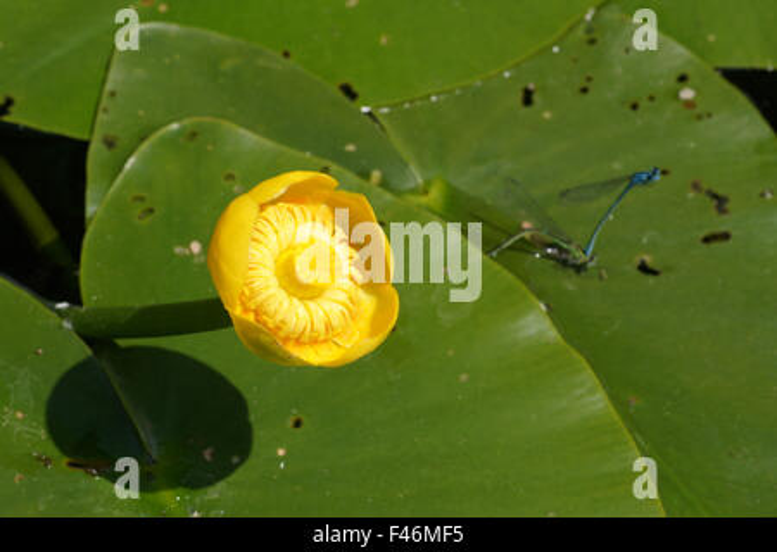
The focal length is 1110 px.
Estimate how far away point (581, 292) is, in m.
0.273
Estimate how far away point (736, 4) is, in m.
0.306
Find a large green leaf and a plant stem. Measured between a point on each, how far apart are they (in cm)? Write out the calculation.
Large green leaf: at (384, 404), depth ≈ 24.4 cm
Plant stem: at (145, 319), depth ≈ 23.4 cm
Offset across the image ≈ 5.3 cm
Depth offset = 24.4 - 23.4 = 1.0 cm
Total distance = sqrt(offset across the image^2 + depth offset^2) = sqrt(5.3^2 + 1.0^2) = 5.4 cm
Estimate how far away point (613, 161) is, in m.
0.287
